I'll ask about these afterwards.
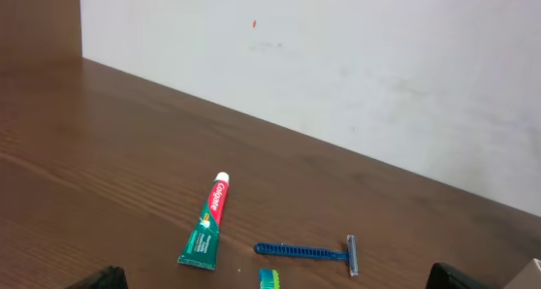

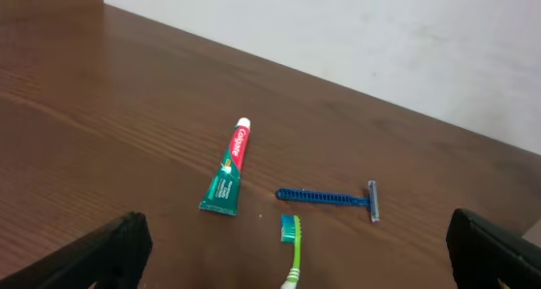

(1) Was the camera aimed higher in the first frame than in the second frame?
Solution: Yes
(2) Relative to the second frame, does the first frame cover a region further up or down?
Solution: Up
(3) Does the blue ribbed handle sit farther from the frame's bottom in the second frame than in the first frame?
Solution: Yes
